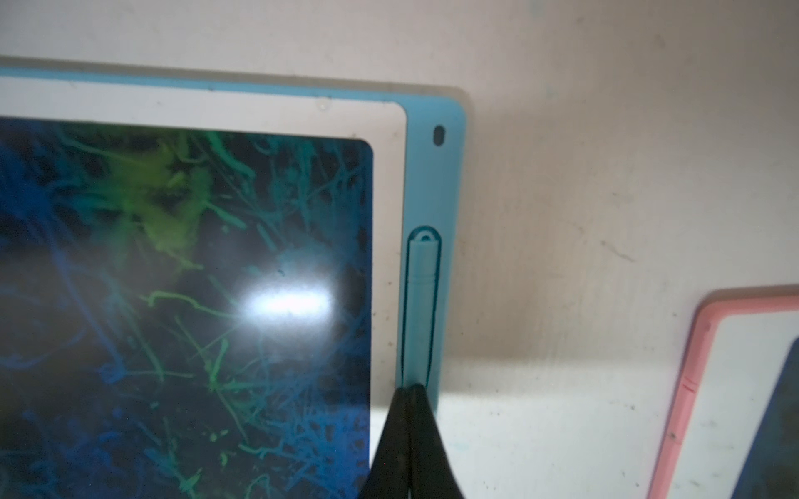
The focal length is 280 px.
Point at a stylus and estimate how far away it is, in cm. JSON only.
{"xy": [421, 297], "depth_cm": 9.1}
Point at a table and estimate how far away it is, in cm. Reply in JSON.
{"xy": [606, 173], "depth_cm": 8.2}
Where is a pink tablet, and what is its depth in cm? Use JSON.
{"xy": [700, 367], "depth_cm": 9.9}
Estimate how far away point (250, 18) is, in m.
0.07
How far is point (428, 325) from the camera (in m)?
0.09
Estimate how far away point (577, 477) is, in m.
0.12
